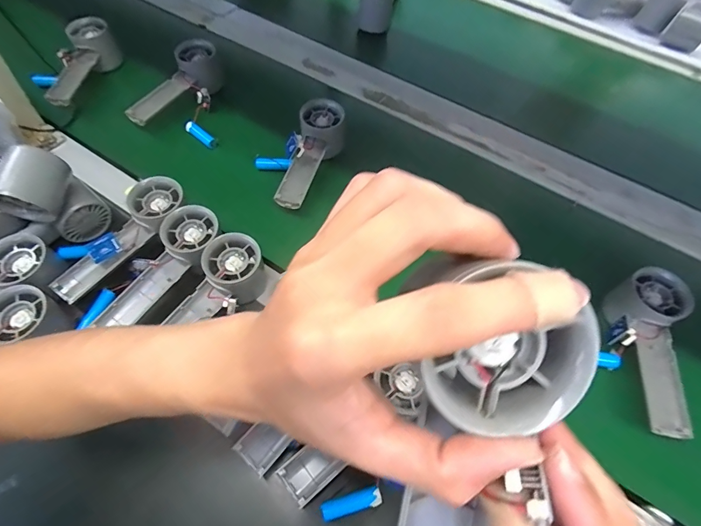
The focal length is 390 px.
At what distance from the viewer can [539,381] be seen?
0.140 metres

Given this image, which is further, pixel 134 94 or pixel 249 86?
pixel 249 86

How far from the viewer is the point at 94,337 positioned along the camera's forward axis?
23.3 cm

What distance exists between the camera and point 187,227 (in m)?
0.409

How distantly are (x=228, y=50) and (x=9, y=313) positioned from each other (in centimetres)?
42.3

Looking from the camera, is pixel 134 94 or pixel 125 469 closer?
pixel 125 469

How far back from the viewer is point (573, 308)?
0.116 metres

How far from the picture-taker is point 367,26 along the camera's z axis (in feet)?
2.263

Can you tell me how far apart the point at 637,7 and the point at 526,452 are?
3.089ft

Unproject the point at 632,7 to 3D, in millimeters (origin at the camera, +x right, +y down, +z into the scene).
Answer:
(521, -474, 743)

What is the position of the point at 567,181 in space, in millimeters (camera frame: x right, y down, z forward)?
(288, -109, 532)

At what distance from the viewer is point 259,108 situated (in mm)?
657

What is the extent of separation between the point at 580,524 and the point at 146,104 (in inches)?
23.90

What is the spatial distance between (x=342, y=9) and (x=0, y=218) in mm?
863

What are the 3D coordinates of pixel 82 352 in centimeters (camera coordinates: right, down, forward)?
(-15.9, 5.3, 22.8)

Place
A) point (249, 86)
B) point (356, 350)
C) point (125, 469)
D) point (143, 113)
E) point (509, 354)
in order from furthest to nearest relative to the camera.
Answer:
point (249, 86), point (143, 113), point (125, 469), point (509, 354), point (356, 350)

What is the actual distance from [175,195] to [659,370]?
526mm

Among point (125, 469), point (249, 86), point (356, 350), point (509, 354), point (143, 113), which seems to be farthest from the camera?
point (249, 86)

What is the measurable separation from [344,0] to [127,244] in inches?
32.66

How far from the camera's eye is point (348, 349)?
0.377 feet

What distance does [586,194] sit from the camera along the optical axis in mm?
525

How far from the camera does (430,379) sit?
0.129 meters

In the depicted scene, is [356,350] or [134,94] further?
[134,94]
